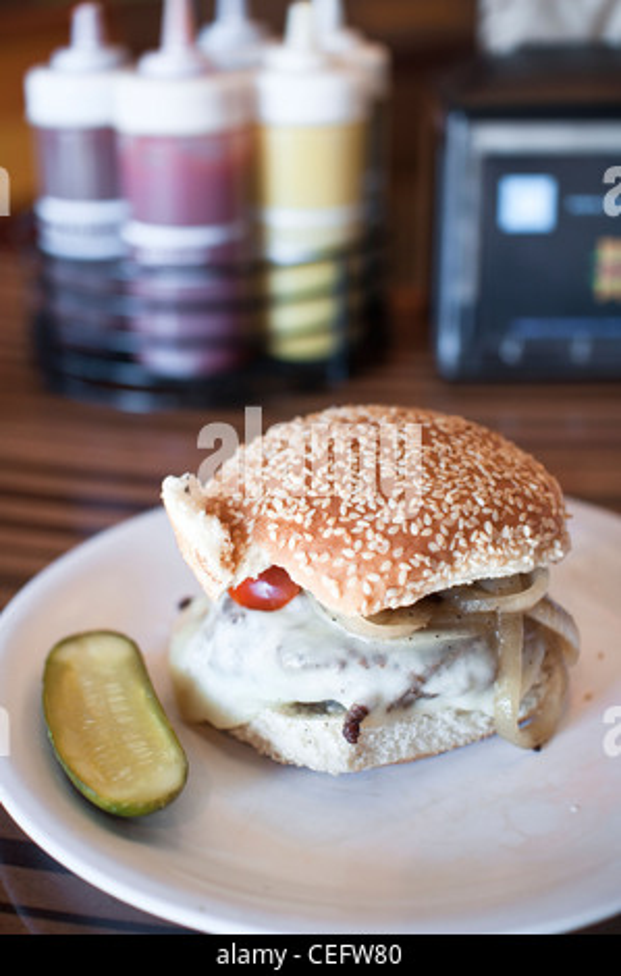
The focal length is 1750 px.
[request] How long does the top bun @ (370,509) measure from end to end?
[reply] Probably 11.3 cm.
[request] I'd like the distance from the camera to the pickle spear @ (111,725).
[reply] Maybe 49.5 cm.
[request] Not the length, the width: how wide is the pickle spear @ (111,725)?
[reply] Roughly 3.3 cm.
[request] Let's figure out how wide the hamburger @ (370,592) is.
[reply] Probably around 10.6 cm.
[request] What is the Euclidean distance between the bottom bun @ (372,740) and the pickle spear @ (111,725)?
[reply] Somewhere around 7.5 cm.
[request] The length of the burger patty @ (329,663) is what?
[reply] Best guess, 10.7 cm.
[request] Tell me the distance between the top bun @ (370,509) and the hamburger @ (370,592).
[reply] roughly 2.8 cm
